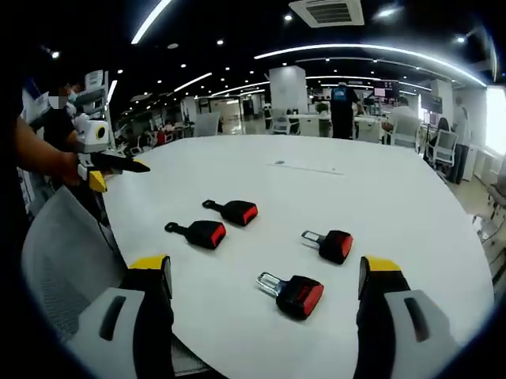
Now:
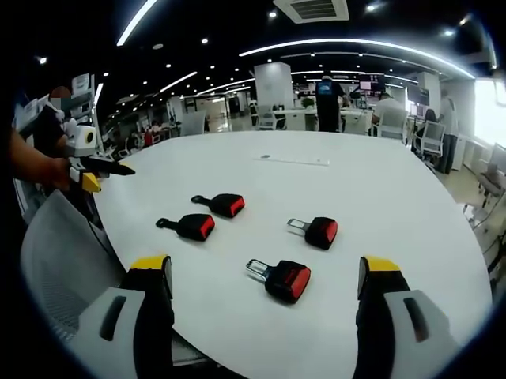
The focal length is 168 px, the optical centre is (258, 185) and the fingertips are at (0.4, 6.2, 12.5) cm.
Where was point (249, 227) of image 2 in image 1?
[262, 237]
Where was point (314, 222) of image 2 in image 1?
[329, 235]
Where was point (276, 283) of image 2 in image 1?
[288, 299]
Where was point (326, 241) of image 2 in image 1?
[340, 256]
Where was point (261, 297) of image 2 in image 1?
[270, 311]
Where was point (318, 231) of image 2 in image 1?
[332, 245]
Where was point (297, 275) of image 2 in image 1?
[310, 291]
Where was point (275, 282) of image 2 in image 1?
[287, 298]
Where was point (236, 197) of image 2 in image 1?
[250, 204]
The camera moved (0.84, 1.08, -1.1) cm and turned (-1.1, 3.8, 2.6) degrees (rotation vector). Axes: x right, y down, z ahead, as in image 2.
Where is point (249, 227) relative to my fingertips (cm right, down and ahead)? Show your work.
Match in image 1: (262, 237)
Lens distortion: small
Corrected for the turn = (262, 237) rotated by (1.1, -3.8, -2.6) degrees = (253, 234)
Parallax in y = 234 - 227 = 7 px, too small to triangulate
Depth by eye ≈ 32.1 cm
Right of the camera ≈ -1.8 cm
Down from the camera ≈ 8.3 cm
Offset = (right, down, depth) - fingertips = (-1.8, 8.3, 32.1) - (0.4, 6.2, 12.5) = (-2.2, 2.1, 19.6) cm
Between the fingers? no
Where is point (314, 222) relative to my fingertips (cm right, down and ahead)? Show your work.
Match in image 1: (329, 235)
Lens distortion: small
Corrected for the turn = (329, 235) rotated by (1.1, -3.8, -2.6) degrees = (318, 227)
Parallax in y = 227 - 222 = 5 px, too small to triangulate
Depth by eye ≈ 27.3 cm
Right of the camera ≈ 9.6 cm
Down from the camera ≈ 6.3 cm
Offset = (right, down, depth) - fingertips = (9.6, 6.3, 27.3) - (0.4, 6.2, 12.5) = (9.2, 0.1, 14.8) cm
Between the fingers? no
